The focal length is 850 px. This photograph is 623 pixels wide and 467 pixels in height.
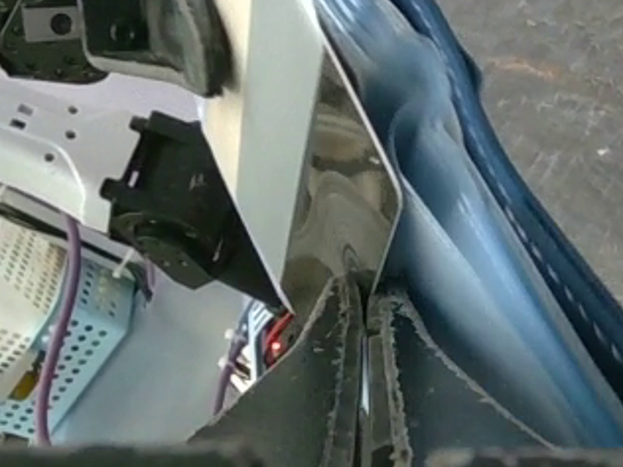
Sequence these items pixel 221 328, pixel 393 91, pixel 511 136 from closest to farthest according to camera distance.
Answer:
pixel 393 91 < pixel 511 136 < pixel 221 328

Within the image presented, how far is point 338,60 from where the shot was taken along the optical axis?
126 mm

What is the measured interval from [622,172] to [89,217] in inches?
12.12

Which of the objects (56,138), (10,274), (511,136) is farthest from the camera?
(10,274)

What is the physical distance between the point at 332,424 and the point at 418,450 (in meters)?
0.01

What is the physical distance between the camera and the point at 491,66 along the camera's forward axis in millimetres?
519

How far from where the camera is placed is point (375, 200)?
0.427 feet

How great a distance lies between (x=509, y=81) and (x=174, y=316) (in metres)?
0.43

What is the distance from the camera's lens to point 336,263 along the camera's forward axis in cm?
15.4

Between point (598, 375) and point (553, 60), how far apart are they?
0.39m

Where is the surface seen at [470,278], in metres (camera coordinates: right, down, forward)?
(0.021, 0.006, 0.113)

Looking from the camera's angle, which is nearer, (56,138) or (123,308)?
(56,138)

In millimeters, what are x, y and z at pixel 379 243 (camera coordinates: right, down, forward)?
(11, 1, 133)

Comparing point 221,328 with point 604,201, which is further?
point 221,328

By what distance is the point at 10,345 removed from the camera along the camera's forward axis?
2.886 feet

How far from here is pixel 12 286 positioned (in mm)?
870

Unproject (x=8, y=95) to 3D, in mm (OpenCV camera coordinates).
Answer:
(-175, -81, 507)

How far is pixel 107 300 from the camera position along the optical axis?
2.976 feet

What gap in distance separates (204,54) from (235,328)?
505 mm

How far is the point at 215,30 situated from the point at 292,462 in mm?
117

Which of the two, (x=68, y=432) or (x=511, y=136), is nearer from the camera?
(x=511, y=136)

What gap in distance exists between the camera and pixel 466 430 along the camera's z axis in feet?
0.27

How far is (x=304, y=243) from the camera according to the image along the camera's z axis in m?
0.17
